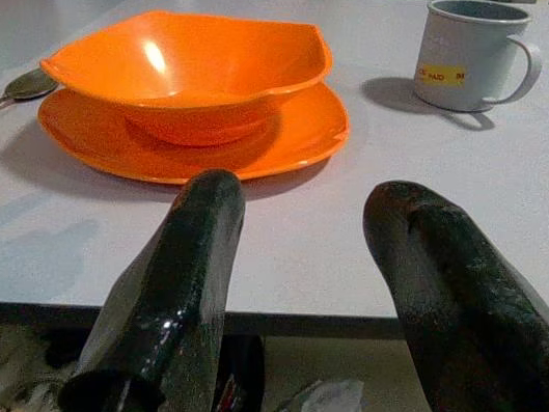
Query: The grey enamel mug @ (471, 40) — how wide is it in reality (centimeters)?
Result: 9.0 centimeters
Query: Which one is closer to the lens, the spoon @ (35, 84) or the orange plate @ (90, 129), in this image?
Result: the orange plate
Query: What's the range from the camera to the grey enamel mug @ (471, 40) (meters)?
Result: 0.319 meters
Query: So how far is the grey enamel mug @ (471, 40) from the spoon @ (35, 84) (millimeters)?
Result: 361 millimeters
